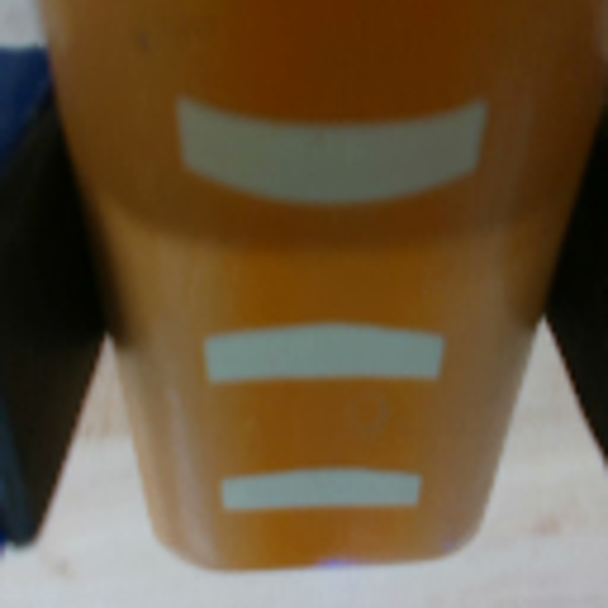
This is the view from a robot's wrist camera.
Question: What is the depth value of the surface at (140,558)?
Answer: 130 mm.

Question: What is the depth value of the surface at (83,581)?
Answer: 134 mm.

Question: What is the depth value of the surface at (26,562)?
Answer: 129 mm.

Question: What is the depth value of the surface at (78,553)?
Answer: 129 mm.

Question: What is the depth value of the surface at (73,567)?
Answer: 131 mm.

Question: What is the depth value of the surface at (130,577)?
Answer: 134 mm.

